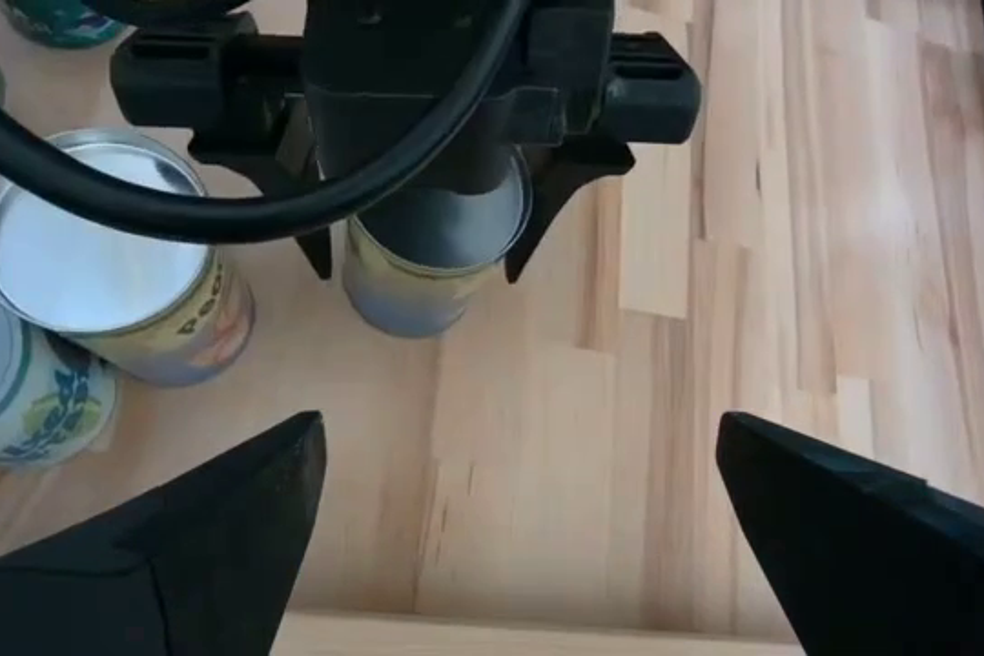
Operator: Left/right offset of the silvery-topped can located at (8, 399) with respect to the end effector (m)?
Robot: 0.153 metres left
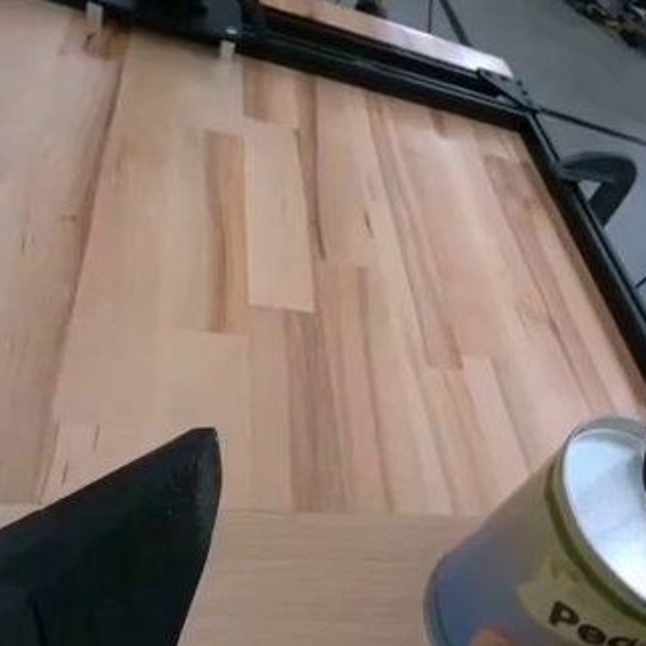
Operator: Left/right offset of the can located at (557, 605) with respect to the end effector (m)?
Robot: 0.040 metres right
